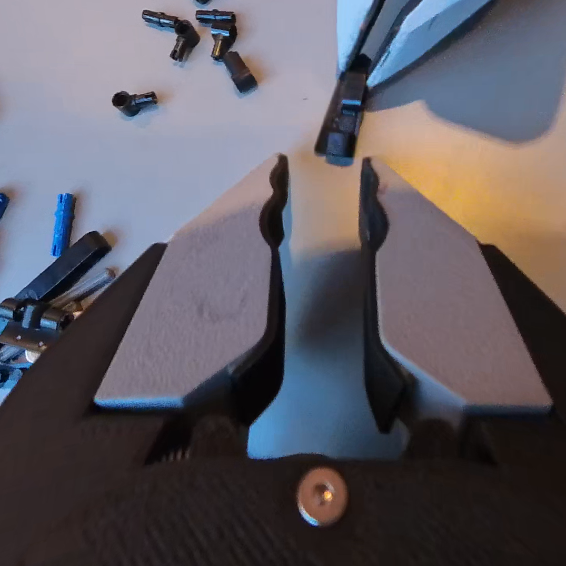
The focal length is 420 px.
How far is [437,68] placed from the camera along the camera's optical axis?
142 mm

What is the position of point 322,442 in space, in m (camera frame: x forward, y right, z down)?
(0.146, 0.014, 0.047)

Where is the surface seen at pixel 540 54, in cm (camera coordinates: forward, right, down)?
(13.3, 9.5, -8.4)

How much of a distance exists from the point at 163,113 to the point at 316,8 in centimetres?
7.6

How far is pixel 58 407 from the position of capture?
2.82 inches

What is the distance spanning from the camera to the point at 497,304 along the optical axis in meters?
0.078

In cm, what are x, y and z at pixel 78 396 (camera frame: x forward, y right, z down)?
(7.3, -3.0, 1.5)

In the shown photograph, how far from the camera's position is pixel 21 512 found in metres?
0.062

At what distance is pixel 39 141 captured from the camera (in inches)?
7.02

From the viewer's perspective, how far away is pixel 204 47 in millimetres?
165

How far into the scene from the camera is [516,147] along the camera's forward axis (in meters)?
0.135

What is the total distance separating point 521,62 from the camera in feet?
0.443

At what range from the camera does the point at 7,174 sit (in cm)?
18.0
